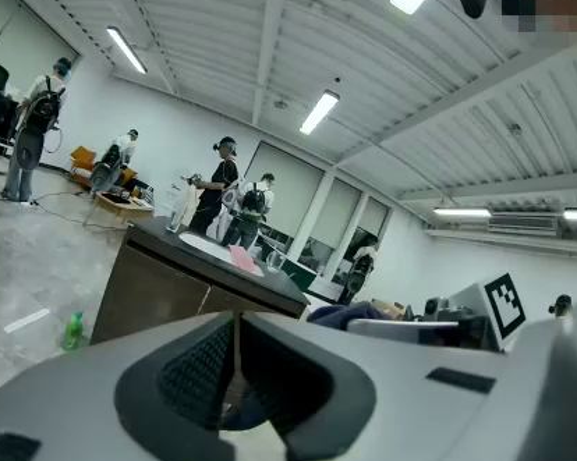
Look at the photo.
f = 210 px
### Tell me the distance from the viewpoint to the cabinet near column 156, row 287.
Its depth is about 0.69 meters.

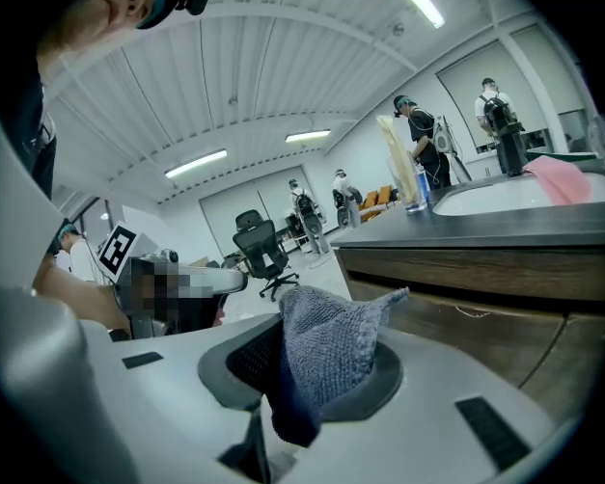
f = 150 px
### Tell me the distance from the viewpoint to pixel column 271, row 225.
Its depth is about 1.70 meters.

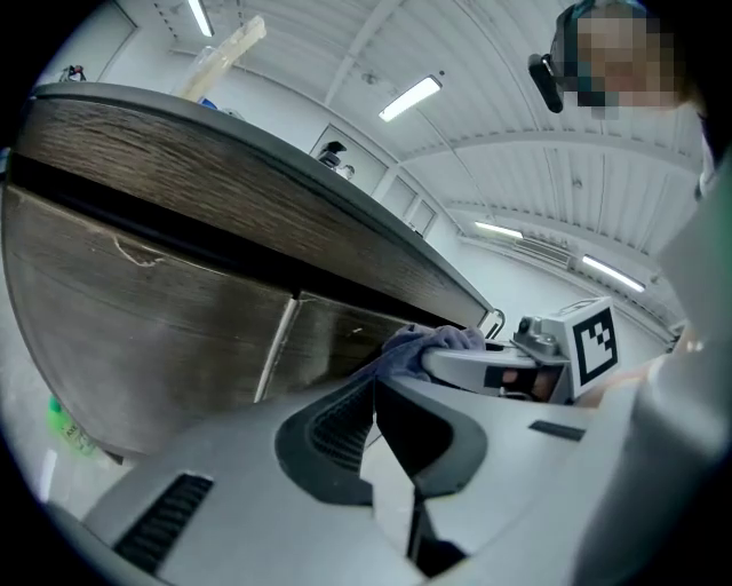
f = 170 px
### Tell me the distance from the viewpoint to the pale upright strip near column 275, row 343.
Its depth is about 0.15 meters.

